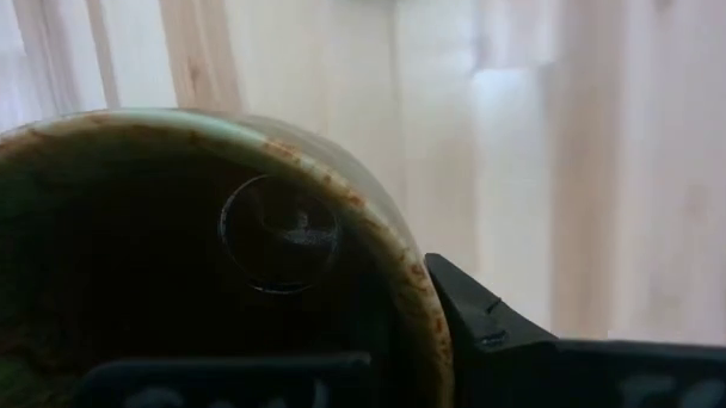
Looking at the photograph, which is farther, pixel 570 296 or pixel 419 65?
pixel 570 296

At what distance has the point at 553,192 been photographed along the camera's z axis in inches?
9.15

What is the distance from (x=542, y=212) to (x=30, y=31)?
0.323 m

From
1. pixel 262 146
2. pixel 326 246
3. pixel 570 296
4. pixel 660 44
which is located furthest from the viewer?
pixel 570 296

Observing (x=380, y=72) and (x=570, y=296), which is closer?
(x=380, y=72)

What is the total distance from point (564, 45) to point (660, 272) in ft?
0.496

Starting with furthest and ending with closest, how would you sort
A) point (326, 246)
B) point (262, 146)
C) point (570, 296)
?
point (570, 296) → point (326, 246) → point (262, 146)

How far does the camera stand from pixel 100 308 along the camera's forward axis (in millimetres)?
116

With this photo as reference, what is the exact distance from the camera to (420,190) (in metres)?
0.236

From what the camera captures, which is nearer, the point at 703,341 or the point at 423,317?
the point at 423,317

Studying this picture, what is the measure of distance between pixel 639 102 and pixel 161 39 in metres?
0.277

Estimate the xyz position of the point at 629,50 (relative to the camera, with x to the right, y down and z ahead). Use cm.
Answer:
(14.8, -8.5, 21.5)

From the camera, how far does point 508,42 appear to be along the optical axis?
0.216 m

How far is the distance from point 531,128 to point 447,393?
190 mm

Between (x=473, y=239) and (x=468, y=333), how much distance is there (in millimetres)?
182

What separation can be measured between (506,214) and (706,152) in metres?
0.117

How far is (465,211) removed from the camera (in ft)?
0.777

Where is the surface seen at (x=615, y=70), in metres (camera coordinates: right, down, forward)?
(0.141, -0.075, 0.217)

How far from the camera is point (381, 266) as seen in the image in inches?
2.97

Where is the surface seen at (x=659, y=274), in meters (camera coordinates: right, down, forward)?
(0.184, 0.044, 0.240)

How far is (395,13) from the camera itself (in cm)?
21.6

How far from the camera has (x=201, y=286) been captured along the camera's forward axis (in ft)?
0.502

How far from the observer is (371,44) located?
22.0 centimetres
